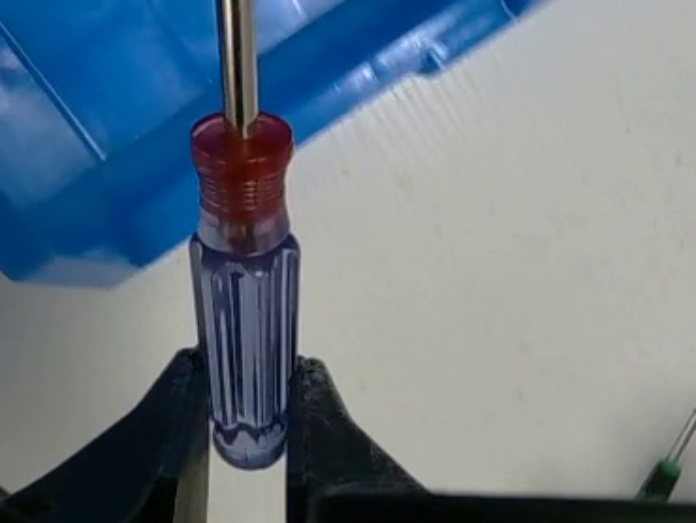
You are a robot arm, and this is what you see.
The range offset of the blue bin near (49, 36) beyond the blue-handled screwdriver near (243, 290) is 0.105 m.
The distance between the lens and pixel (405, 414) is 0.334 m.
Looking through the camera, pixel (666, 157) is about 0.322 m away.
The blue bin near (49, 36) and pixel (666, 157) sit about 0.247 m from each other.
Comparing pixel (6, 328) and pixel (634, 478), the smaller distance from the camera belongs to pixel (6, 328).
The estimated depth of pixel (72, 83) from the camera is 0.234 m.
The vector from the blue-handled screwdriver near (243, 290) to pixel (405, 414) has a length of 0.226 m.
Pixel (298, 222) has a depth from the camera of 0.280 m.
